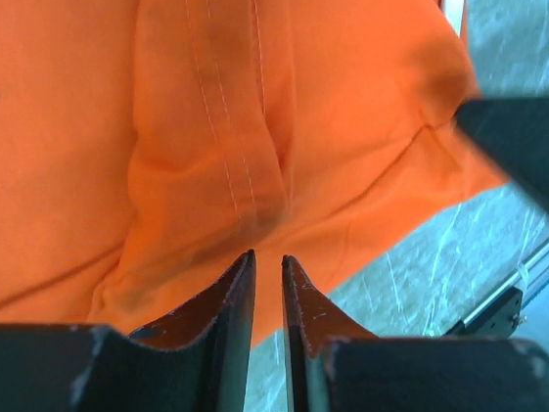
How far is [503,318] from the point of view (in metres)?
0.38

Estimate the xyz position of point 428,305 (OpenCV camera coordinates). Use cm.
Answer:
(12.4, 8.0, 30.2)

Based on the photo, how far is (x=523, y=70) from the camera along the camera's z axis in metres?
0.25

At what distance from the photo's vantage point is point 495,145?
133 millimetres

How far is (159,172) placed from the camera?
0.14m

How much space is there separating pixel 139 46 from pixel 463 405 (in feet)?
0.42

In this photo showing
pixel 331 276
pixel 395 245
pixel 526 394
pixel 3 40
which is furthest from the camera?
pixel 395 245

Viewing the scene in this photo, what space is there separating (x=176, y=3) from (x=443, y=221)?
8.77 inches

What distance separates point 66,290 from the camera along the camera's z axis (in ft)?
0.47

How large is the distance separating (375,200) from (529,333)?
16.43 inches

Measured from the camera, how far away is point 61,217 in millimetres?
133

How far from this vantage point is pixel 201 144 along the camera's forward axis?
142 mm

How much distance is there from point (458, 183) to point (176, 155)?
6.73 inches

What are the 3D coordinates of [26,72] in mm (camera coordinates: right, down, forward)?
(-73, -39, 114)

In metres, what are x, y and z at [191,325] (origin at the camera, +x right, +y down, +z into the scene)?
(-0.017, 0.025, 0.080)

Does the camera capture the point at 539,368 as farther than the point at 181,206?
No

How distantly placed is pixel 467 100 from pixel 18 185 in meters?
0.16

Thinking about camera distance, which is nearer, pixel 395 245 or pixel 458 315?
pixel 395 245

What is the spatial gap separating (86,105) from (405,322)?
26.4cm

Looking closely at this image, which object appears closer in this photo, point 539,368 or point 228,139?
point 539,368

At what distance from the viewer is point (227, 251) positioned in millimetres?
165

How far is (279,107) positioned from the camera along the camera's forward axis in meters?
0.16

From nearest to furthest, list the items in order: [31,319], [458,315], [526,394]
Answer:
[526,394], [31,319], [458,315]
